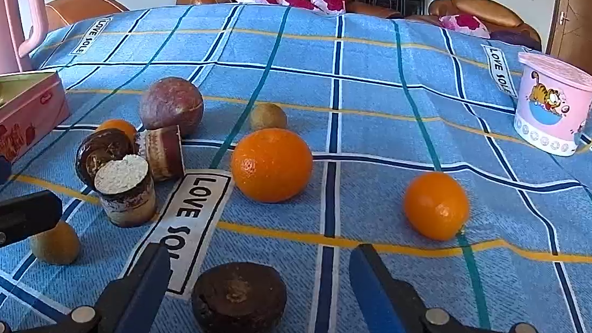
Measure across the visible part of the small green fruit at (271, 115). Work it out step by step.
Real size ≈ 2.9 cm
Opposite edges: (248, 118), (285, 114)
Apparent size = √((285 − 248)² + (118 − 114)²) = 37 px
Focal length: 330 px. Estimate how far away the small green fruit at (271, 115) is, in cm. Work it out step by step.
Depth = focal length × real size / apparent size = 330 × 2.9 / 37 = 25.9 cm
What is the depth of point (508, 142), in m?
0.25
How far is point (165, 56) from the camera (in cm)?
40.2
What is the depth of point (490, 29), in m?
2.55
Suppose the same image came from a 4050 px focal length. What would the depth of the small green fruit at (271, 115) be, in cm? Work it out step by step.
Depth = focal length × real size / apparent size = 4050 × 2.9 / 37 = 317.4 cm
